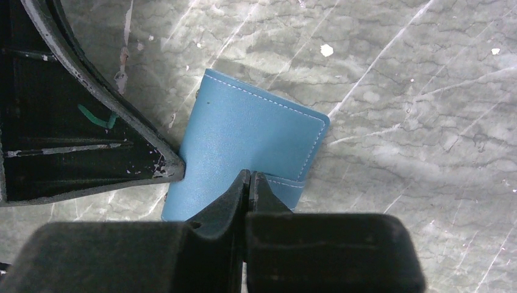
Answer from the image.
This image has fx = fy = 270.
Q1. Euclidean distance, fingertips → the wallet @ (255,132)?
A. 11cm
B. 3cm
C. 5cm
D. 1cm
A1. B

